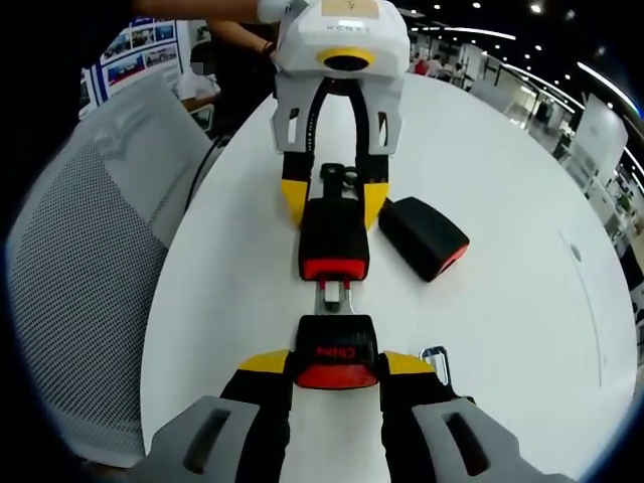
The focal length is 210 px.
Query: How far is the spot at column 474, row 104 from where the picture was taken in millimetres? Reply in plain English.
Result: The z-distance from the camera to the spot at column 474, row 104 is 699 mm.
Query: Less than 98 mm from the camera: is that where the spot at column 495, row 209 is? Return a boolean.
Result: false
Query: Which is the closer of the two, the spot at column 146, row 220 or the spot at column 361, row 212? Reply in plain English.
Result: Between the spot at column 146, row 220 and the spot at column 361, row 212, the one closer to the camera is the spot at column 361, row 212.
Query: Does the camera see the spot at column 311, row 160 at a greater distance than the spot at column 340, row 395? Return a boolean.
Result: true
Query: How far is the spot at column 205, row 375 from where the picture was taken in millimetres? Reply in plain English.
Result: The camera depth at the spot at column 205, row 375 is 121 mm.
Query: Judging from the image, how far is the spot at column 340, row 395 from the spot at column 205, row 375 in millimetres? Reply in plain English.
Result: Going straight from the spot at column 340, row 395 to the spot at column 205, row 375 covers 101 mm.
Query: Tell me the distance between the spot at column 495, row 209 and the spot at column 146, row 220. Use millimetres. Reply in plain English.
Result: In the real scene, the spot at column 495, row 209 and the spot at column 146, row 220 are separated by 510 mm, point to point.
